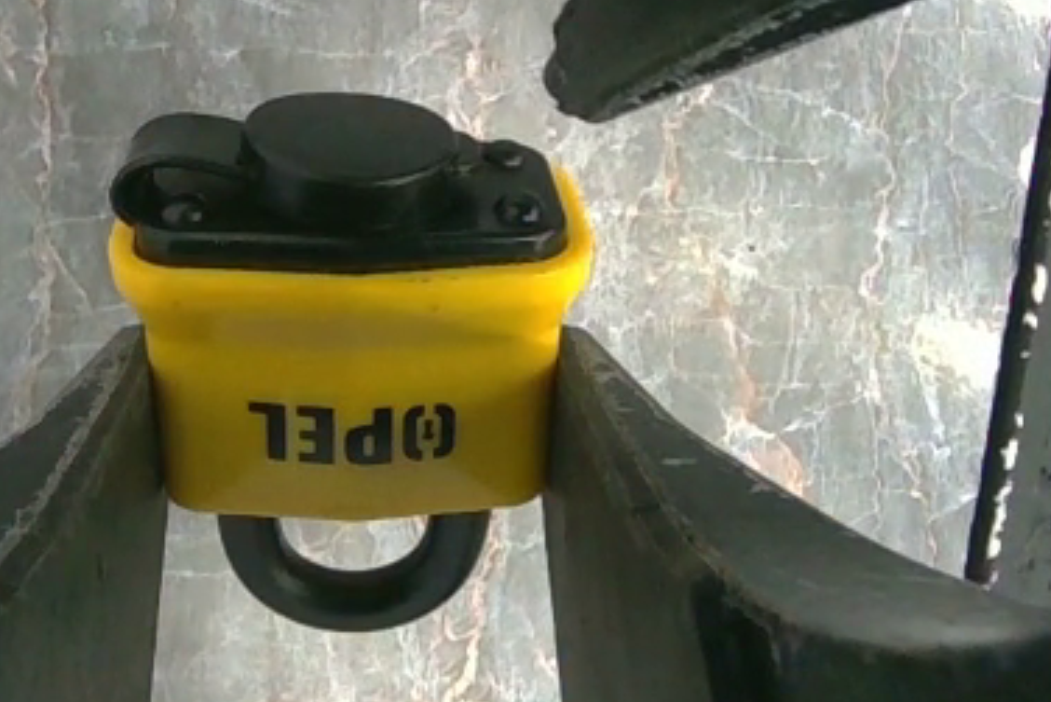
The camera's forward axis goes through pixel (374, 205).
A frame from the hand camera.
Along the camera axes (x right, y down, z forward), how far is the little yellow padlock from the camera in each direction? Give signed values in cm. -0.2, 0.5, 11.9
